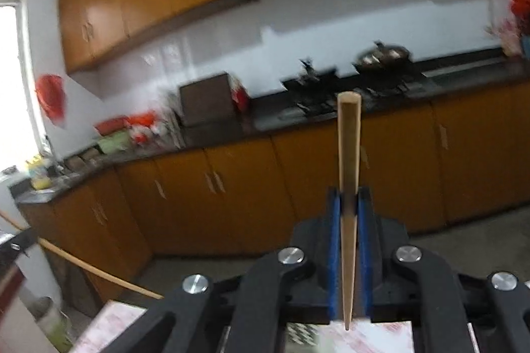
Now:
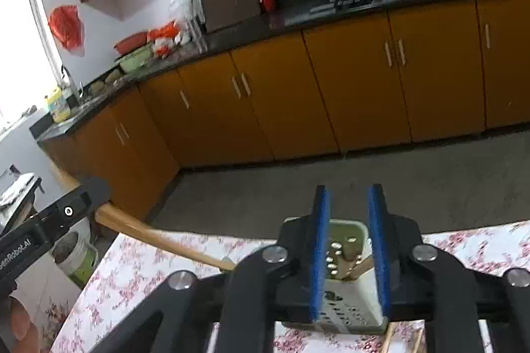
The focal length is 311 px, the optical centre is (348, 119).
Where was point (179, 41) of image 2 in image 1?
[157, 131]
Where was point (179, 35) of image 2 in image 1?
[157, 126]
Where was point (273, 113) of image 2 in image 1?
[244, 209]
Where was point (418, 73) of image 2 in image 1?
[380, 175]
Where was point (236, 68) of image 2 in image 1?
[209, 165]
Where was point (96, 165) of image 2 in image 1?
[74, 239]
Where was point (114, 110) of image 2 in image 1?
[92, 188]
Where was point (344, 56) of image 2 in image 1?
[311, 160]
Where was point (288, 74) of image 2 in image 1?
[259, 175]
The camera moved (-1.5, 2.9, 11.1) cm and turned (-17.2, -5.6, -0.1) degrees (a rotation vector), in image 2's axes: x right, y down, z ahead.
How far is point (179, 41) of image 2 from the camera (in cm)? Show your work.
Match in image 1: (157, 131)
Lens distortion: too large to triangulate
Estimated depth ≈ 186.7 cm
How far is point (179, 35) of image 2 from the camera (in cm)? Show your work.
Match in image 1: (157, 126)
Lens distortion: too large to triangulate
Estimated depth ≈ 186.3 cm
